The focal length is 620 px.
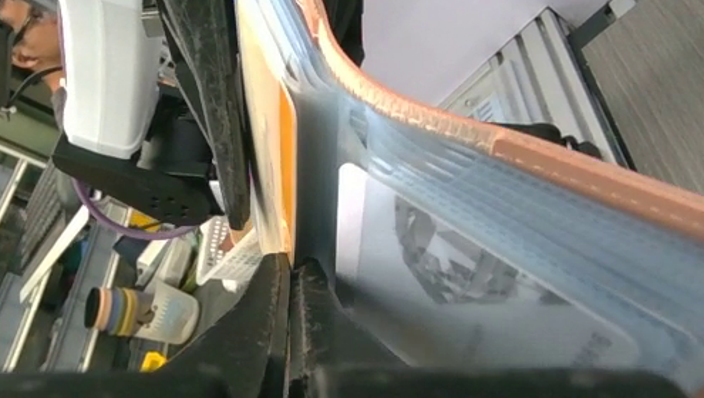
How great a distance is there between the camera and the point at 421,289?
0.406 ft

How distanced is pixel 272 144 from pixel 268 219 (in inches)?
1.00

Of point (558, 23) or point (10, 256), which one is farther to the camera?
point (10, 256)

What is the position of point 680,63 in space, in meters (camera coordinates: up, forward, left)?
(0.114, 0.536, -0.274)

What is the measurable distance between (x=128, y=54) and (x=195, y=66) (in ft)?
0.700

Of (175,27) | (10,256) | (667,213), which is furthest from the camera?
(10,256)

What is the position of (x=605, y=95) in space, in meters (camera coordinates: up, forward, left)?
(0.096, 0.592, -0.234)

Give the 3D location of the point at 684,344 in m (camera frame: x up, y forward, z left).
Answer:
(-0.024, 0.106, -0.054)

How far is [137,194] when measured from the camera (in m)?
0.452

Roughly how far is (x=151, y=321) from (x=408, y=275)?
11.883 ft

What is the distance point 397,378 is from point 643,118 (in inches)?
22.42

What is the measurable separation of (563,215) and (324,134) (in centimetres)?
4.4

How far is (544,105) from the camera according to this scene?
65.3cm

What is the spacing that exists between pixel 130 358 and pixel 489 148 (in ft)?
13.327

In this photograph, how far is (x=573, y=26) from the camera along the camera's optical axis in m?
0.727

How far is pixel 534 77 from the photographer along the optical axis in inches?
26.92

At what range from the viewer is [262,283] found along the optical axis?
0.118 meters

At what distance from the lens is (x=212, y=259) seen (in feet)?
3.431

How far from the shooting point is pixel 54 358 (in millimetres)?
3443

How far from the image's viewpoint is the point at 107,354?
3.762m

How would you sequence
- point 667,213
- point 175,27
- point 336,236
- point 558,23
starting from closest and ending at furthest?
point 667,213, point 336,236, point 175,27, point 558,23

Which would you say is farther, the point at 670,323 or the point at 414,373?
the point at 670,323

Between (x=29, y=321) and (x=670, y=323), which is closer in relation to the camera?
(x=670, y=323)
